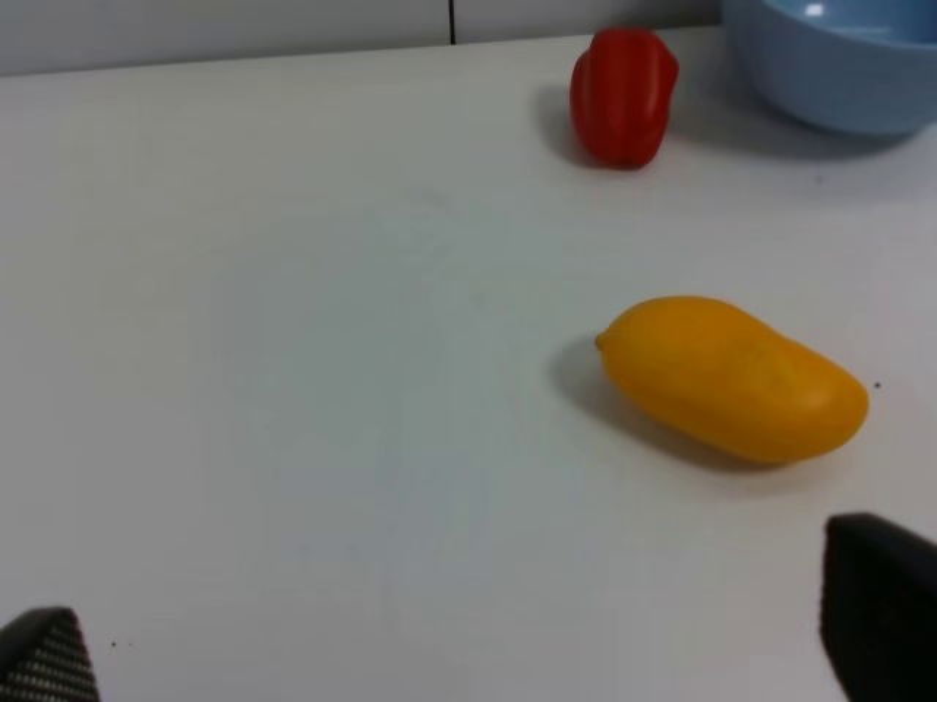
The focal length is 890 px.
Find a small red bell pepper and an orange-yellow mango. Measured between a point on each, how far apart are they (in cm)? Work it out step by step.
Small red bell pepper: at (625, 95), depth ~ 53.3 cm
Orange-yellow mango: at (732, 378), depth ~ 37.0 cm
Difference across the image ~ 16.6 cm
Depth difference = 53.3 - 37.0 = 16.3 cm
Total distance = sqrt(difference across the image**2 + depth difference**2) = sqrt(16.6**2 + 16.3**2) = 23.3 cm
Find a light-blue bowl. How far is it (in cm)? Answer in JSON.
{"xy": [842, 60], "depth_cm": 49.8}
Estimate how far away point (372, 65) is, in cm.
64.6
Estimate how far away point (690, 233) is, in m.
0.526
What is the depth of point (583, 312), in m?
0.481
